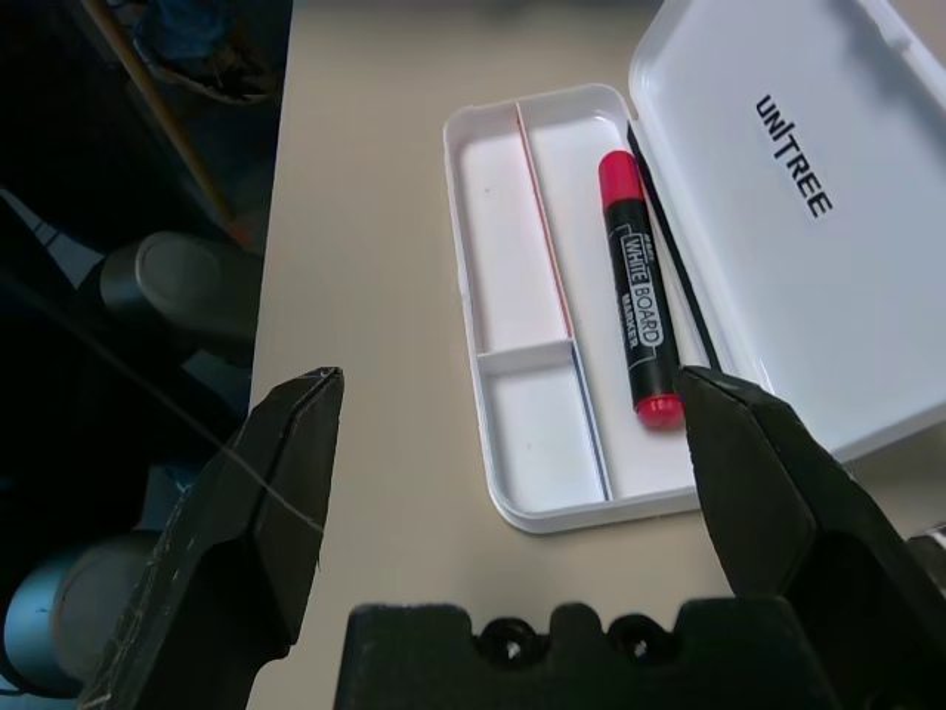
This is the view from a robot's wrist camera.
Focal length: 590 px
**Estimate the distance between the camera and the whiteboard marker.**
21.4cm

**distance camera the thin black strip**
23.3cm

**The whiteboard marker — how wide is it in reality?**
1.6cm

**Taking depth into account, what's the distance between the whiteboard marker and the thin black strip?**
3.4cm

